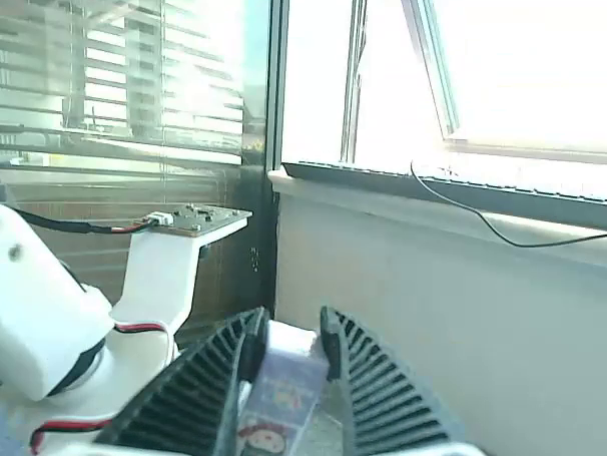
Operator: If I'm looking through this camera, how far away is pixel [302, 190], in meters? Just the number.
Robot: 0.670
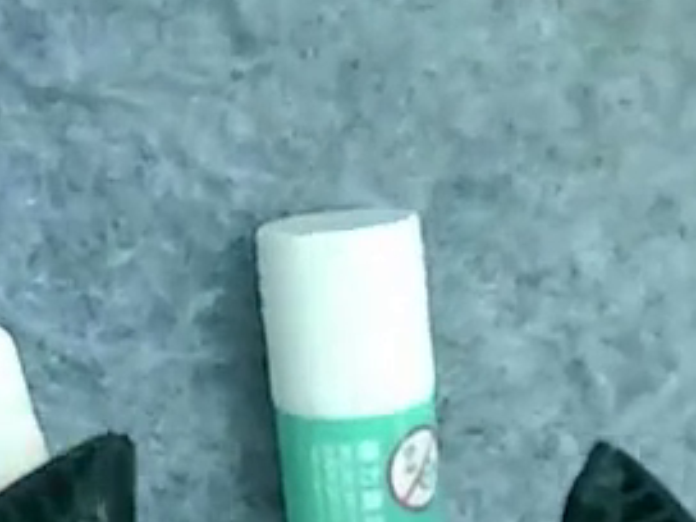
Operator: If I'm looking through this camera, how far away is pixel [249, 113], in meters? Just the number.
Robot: 0.148
